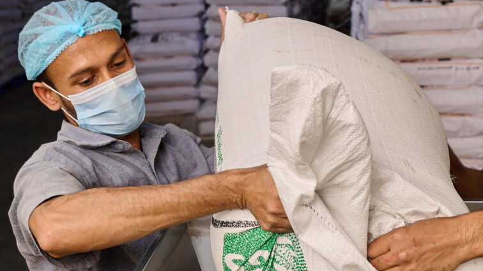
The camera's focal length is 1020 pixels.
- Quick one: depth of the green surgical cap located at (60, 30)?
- 86.1 in from the camera.
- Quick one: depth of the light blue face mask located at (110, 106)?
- 87.9 in from the camera.
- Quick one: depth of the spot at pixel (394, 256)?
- 70.2 in from the camera.
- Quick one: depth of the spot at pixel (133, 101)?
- 89.6 in from the camera.
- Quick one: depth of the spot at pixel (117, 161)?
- 88.4 in from the camera.
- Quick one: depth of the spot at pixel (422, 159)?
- 76.1 in from the camera.
